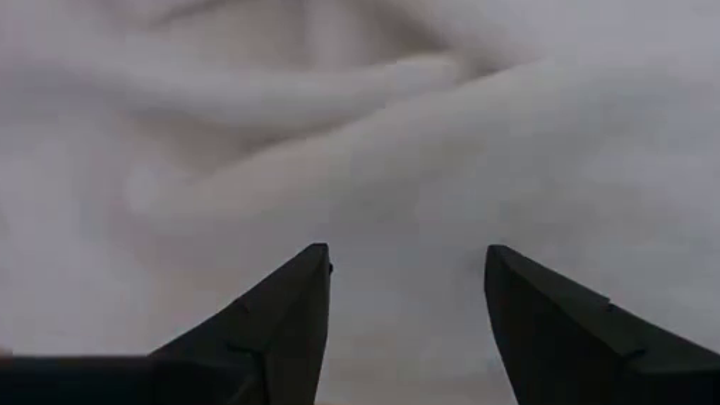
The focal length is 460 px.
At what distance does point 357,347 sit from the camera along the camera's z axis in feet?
0.52

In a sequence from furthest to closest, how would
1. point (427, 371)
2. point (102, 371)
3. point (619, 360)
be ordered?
point (427, 371)
point (619, 360)
point (102, 371)

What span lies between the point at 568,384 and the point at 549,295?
0.01 m

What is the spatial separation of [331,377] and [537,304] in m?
0.10

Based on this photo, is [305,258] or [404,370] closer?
[305,258]

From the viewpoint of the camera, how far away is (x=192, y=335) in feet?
0.21

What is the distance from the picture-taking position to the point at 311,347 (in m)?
0.08

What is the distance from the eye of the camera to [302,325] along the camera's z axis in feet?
0.25

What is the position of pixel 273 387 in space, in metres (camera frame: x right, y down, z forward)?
(-0.012, 0.025, 0.062)

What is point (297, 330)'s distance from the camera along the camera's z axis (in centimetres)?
7.2

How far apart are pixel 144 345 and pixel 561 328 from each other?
0.17 m

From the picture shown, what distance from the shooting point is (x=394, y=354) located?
15.6 centimetres

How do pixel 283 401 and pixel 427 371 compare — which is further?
pixel 427 371

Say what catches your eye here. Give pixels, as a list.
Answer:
- shirt (410, 198)

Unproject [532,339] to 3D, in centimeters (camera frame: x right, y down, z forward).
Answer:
(3.1, 2.5, 8.2)

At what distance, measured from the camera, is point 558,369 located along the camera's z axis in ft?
0.24

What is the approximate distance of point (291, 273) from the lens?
87 millimetres

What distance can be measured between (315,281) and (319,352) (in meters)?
0.02
